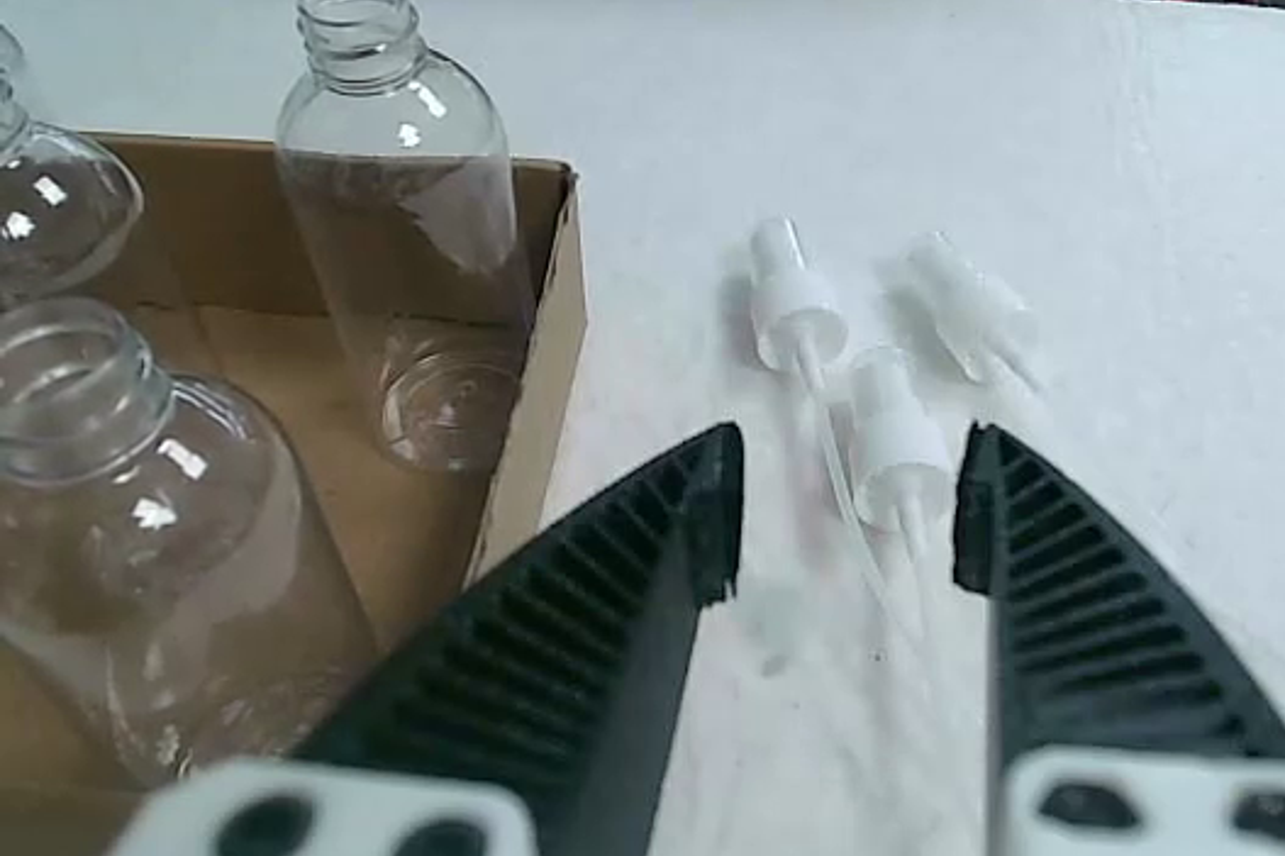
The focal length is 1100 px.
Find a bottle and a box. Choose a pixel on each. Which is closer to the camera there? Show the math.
Bottle: at (393, 152), depth ≈ 19.9 cm
Box: at (420, 535), depth ≈ 24.8 cm
Depths: 19.9 < 24.8
Answer: bottle
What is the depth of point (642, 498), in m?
0.123
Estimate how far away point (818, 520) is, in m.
0.256
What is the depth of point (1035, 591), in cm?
10.2
